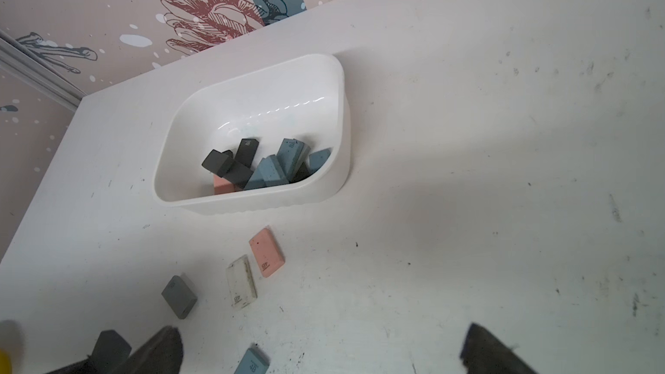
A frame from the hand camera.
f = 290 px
With respect to the dark grey eraser at (179,296), does a rightward slide of the gripper in the camera image move it away from it or toward it?
=> away from it
During a right-to-left gripper sweep in the camera's view, is the pink eraser at (262,244) reached after or before the gripper's present spot?
=> after
Would turning the camera to the right make the dark grey eraser at (179,296) drift toward the edge of the frame?
=> yes
